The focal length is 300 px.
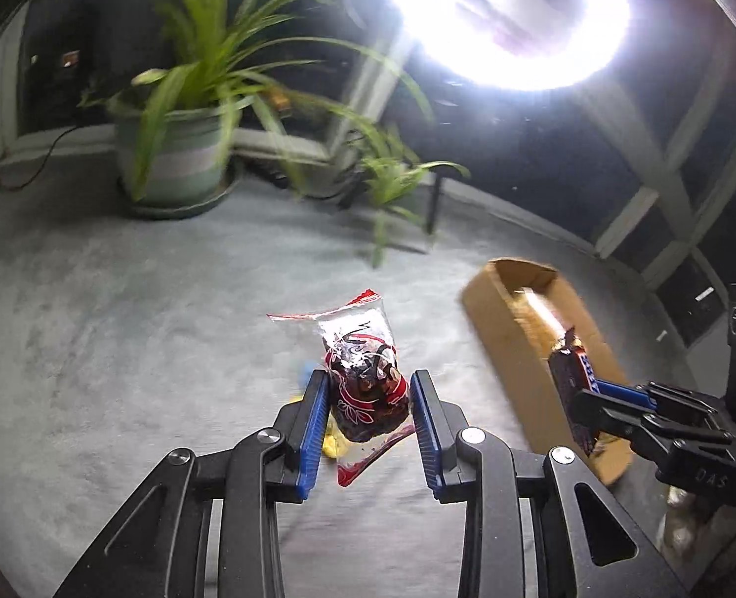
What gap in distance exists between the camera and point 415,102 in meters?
0.41

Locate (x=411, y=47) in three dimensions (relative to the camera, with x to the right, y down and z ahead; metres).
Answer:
(0.055, -0.324, 0.290)

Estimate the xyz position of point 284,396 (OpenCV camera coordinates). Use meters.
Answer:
(-0.057, 0.067, 0.197)

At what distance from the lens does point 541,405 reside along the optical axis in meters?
0.23

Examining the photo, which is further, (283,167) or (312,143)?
(312,143)

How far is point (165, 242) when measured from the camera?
9.27 inches

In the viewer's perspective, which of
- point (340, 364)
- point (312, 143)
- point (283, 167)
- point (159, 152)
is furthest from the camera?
point (312, 143)

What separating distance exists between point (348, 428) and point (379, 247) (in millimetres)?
230

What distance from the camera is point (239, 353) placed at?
0.20 meters

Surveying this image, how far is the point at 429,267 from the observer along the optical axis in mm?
358

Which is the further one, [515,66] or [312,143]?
[312,143]

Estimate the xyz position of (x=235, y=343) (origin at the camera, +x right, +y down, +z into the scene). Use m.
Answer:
(-0.098, 0.033, 0.207)

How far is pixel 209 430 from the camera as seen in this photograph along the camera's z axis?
16.1 centimetres

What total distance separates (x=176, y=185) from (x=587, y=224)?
0.99 meters

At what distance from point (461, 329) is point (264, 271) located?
8.07 inches

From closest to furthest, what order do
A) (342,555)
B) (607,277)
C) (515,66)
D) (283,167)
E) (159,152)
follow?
(342,555)
(159,152)
(515,66)
(283,167)
(607,277)

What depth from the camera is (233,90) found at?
0.20 meters

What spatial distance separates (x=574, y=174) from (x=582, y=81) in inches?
11.24

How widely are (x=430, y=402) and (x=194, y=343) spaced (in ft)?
0.57

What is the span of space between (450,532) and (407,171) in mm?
344

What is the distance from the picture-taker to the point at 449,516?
17.4 centimetres

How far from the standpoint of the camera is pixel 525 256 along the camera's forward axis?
0.51 meters

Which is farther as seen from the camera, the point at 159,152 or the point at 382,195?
the point at 382,195
